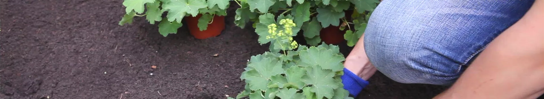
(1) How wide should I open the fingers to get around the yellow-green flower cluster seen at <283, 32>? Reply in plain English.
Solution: 0.2 feet, roughly.
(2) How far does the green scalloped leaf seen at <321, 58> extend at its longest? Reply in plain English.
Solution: It measures roughly 0.3 feet.
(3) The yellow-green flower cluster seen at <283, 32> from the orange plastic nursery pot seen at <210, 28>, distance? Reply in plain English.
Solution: My estimate is 1.1 feet.
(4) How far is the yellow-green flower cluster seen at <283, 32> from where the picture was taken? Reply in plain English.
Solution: The depth is 5.4 feet.
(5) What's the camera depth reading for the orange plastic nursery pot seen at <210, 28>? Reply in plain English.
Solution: It's 6.2 feet away.
